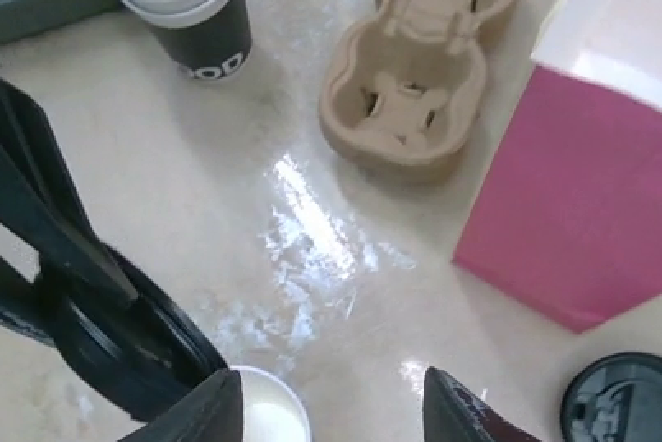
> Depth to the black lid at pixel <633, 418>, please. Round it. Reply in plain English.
That's 43 centimetres.
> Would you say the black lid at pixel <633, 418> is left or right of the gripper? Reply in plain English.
Right, judging by the image.
